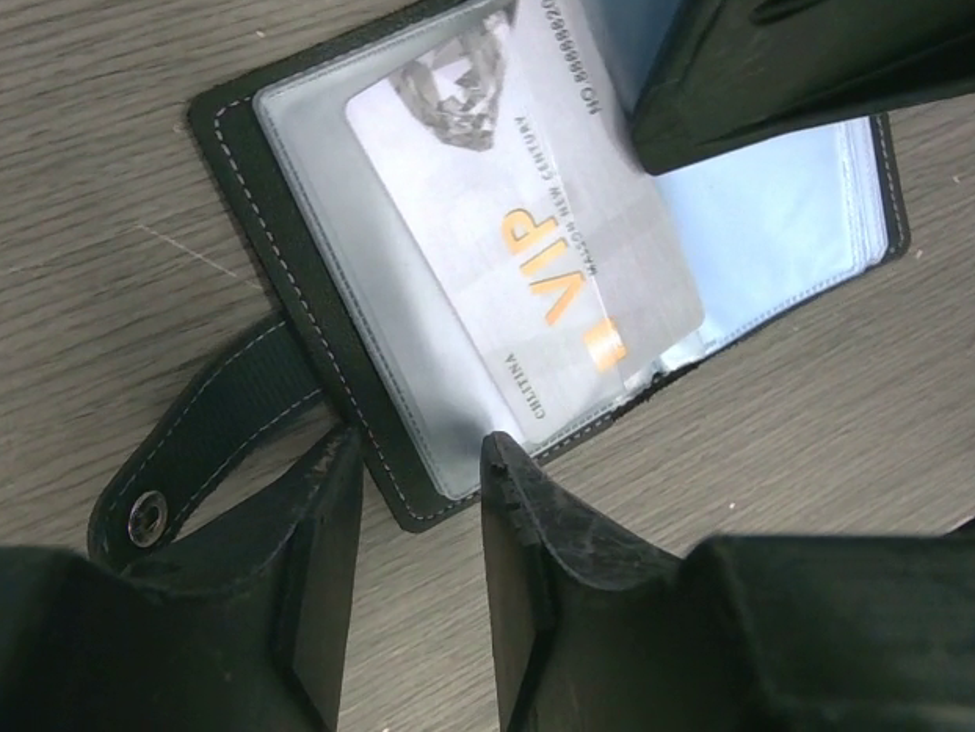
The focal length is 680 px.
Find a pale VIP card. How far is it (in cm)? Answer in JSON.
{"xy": [491, 135], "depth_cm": 13.7}
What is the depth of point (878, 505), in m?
0.22
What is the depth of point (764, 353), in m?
0.19
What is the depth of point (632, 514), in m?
0.18
